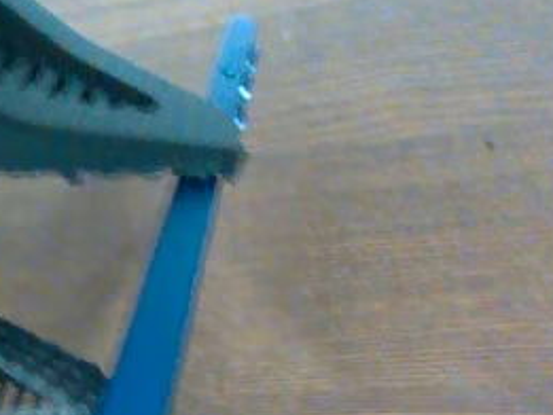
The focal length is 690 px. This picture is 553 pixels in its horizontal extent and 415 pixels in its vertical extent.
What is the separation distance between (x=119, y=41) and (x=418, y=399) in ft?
0.92

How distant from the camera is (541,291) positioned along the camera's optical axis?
26.4 cm

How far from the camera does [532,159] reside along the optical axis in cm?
30.1

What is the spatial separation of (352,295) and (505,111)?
0.367ft

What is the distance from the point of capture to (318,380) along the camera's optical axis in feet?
0.85

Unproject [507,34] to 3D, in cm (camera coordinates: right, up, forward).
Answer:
(10.8, 8.3, 34.9)

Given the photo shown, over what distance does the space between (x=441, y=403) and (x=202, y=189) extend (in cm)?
16.1

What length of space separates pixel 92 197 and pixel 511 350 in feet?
0.66

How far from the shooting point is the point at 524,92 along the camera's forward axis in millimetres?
324

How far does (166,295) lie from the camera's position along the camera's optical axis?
9.5 cm

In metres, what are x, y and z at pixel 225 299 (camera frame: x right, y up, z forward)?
(-0.022, -0.038, 0.287)

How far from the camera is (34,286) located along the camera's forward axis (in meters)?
0.31

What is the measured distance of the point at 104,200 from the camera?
1.104 feet

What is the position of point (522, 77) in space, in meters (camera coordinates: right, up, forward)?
(0.108, 0.059, 0.329)

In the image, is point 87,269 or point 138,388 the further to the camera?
point 87,269

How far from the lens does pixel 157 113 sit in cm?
11.7

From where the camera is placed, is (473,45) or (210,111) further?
(473,45)

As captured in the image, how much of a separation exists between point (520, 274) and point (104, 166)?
20.2cm

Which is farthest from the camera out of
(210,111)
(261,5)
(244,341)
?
(261,5)

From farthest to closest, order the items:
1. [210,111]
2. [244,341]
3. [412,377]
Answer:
1. [244,341]
2. [412,377]
3. [210,111]

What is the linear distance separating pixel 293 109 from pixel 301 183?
0.05 m

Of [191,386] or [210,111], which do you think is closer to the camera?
[210,111]

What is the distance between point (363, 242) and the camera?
292mm
